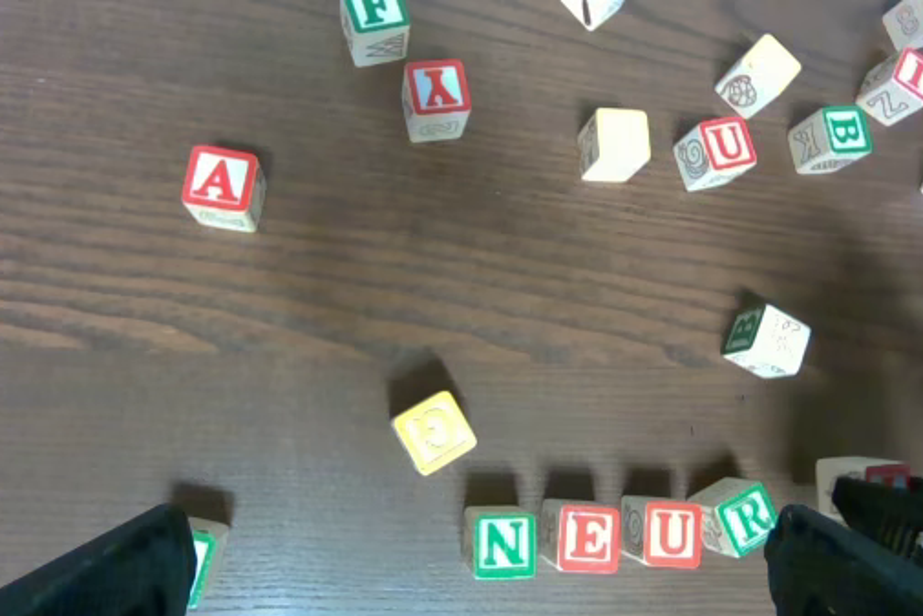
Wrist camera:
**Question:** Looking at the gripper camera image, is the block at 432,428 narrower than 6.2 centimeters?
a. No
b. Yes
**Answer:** b.

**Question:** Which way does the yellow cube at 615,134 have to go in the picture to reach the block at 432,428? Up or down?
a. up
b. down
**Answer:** b.

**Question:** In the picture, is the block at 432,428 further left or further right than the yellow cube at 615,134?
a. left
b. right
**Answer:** a.

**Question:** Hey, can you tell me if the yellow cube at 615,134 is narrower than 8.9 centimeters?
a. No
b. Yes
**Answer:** b.

